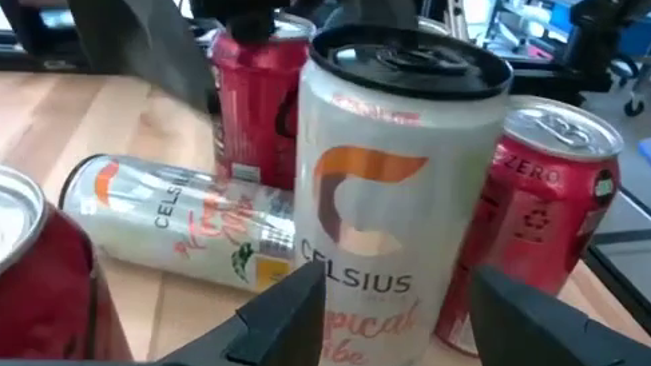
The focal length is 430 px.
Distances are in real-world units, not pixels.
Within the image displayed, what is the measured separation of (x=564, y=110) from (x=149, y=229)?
0.20 m

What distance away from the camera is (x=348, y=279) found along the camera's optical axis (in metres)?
0.13

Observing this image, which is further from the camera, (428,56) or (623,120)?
(623,120)

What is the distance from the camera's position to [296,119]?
0.25 meters

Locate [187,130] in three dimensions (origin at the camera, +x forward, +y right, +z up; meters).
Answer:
(0.395, -0.121, 0.046)

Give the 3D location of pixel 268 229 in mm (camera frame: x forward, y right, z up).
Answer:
(215, -28, -23)

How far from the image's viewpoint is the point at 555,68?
0.58 m

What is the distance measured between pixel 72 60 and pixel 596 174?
1.640 feet

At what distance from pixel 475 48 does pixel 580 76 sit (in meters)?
0.56

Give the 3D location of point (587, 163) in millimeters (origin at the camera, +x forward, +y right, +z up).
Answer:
(153, 97, 7)

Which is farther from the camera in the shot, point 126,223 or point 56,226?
point 126,223

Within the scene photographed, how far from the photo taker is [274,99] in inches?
9.47

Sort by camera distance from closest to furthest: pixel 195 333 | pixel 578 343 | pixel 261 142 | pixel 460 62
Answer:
pixel 578 343, pixel 460 62, pixel 195 333, pixel 261 142

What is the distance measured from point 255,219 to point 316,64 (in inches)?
4.70

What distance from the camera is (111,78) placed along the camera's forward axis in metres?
0.47

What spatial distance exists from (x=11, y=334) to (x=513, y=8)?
3.86m

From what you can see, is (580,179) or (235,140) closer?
(580,179)

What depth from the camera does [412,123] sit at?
10.1 centimetres

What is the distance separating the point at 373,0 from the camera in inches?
7.19

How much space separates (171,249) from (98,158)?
0.07m

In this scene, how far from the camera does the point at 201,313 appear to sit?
229mm

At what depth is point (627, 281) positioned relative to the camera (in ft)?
0.88

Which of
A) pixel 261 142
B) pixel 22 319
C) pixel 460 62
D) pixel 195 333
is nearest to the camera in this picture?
pixel 22 319
